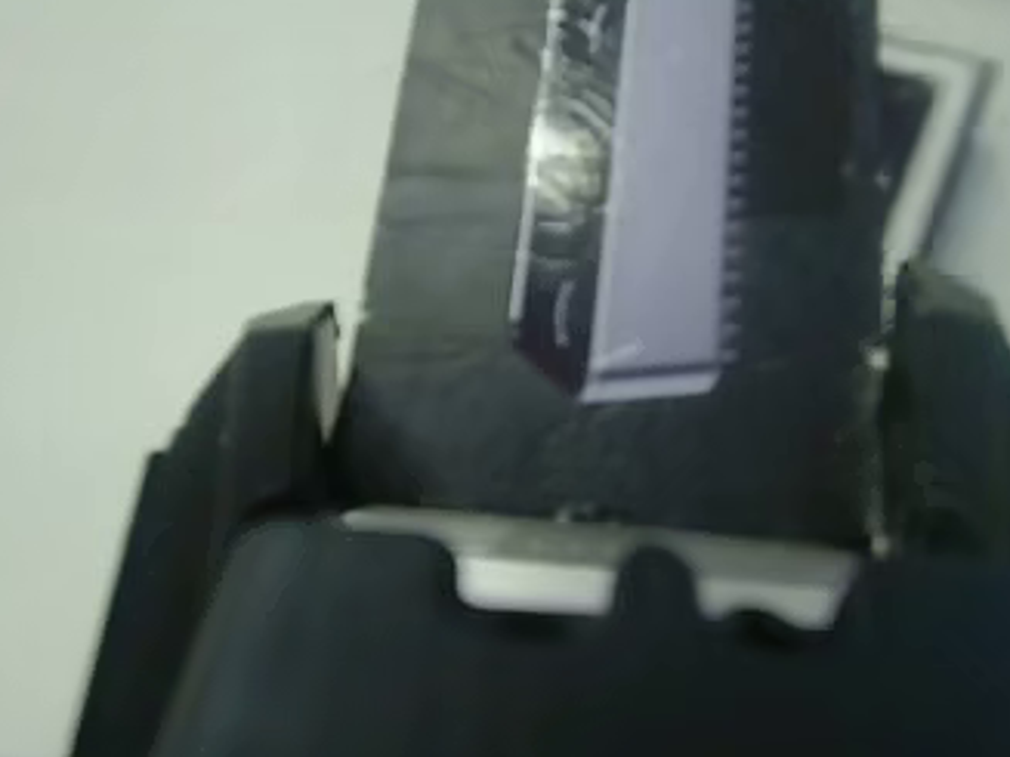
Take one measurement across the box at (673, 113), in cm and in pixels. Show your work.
Real size ~ 5.7 cm
Edges: (401, 90), (878, 131)
Size in pixels = sqrt((878 - 401)**2 + (131 - 90)**2) = 479 px
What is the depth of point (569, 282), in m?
0.100
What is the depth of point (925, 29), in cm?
28.4
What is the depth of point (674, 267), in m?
0.100
